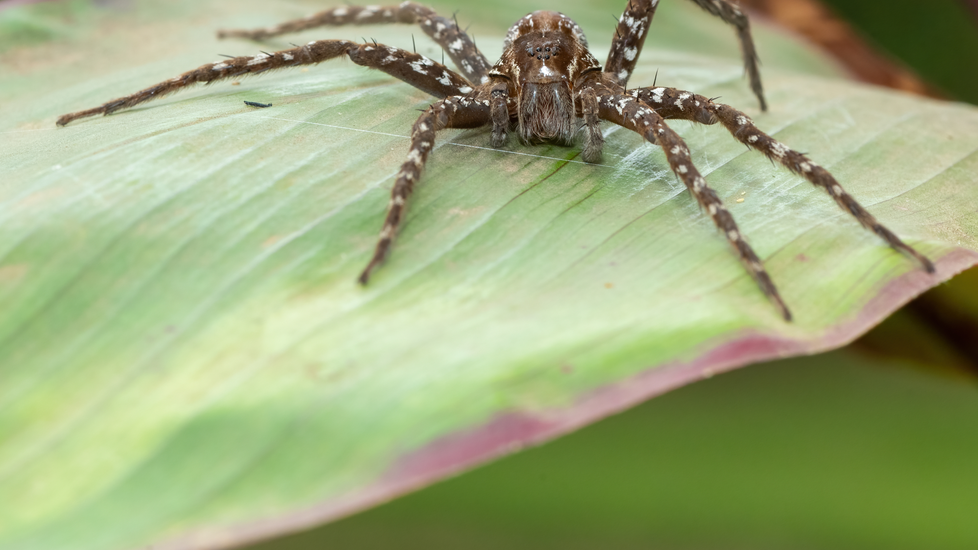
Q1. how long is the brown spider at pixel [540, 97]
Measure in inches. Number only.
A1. 2.2

